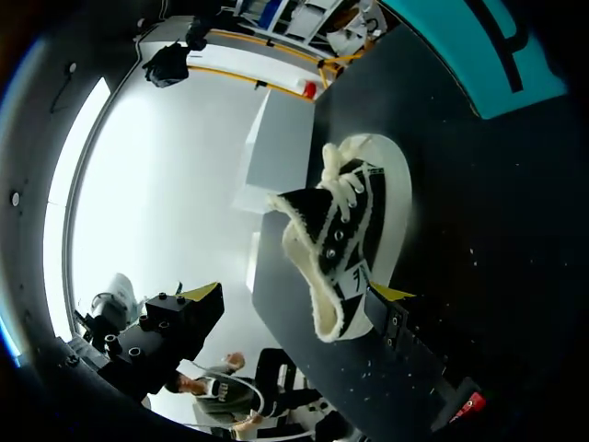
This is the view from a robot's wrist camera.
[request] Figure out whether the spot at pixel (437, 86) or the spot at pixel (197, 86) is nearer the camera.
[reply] The spot at pixel (437, 86) sits closer.
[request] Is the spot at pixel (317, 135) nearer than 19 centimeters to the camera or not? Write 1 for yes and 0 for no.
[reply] 0
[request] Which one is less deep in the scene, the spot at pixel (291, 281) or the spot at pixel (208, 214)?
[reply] The spot at pixel (291, 281), by the look of it.
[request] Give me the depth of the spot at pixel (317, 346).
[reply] About 28.4 centimeters from the camera.
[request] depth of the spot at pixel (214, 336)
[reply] Depth: 135.7 centimeters.
